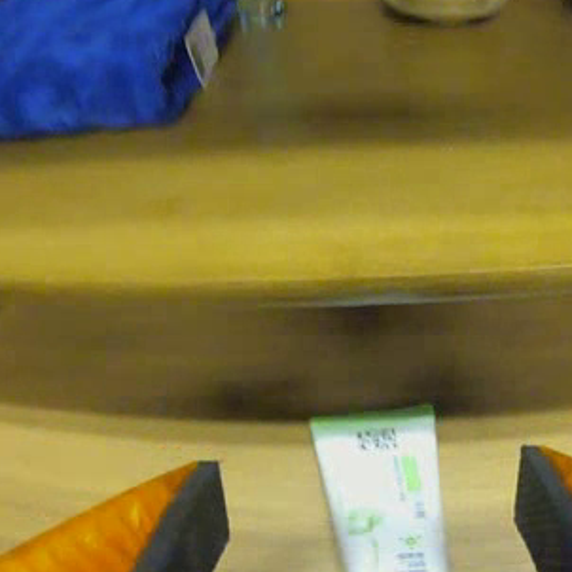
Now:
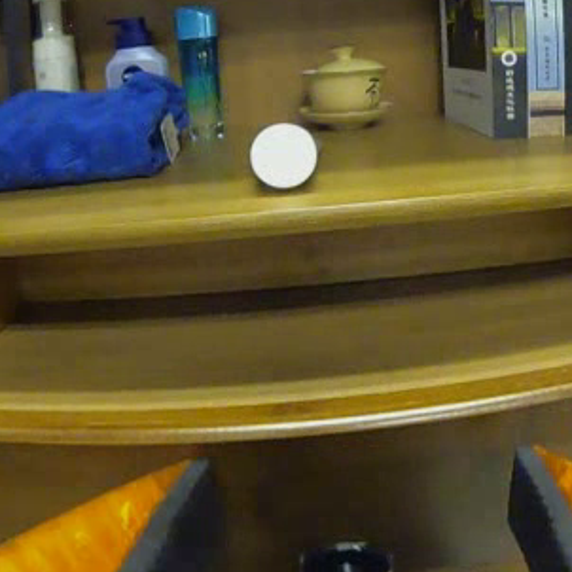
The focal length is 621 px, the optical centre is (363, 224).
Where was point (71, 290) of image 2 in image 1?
hidden
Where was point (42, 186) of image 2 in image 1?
[29, 141]
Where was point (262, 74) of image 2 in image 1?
out of view
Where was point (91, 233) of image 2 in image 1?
[71, 280]
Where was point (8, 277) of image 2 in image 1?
hidden
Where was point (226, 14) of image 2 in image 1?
out of view
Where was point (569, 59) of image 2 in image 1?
out of view
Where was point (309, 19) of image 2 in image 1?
out of view
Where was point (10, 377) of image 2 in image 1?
[14, 386]
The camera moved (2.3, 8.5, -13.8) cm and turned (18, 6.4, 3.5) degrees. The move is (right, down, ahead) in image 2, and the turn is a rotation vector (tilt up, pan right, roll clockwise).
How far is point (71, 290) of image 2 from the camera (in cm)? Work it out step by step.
In image 1: hidden, so can't triangulate
Depth ≈ 49.4 cm
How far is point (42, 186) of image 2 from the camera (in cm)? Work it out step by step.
In image 1: (29, 141)
Lens distortion: too large to triangulate
Depth ≈ 41.3 cm
